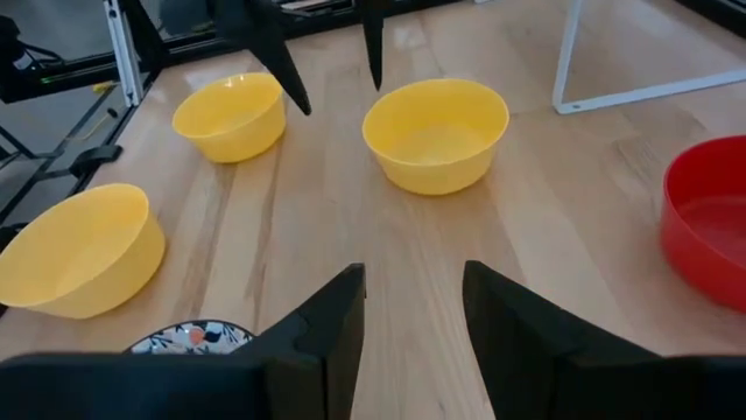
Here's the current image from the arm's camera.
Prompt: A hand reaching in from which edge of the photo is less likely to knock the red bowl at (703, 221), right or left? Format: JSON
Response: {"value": "left"}

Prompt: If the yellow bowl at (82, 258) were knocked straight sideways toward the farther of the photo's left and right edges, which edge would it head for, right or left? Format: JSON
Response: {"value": "right"}

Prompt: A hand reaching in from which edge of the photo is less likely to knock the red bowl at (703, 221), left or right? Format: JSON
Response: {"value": "left"}

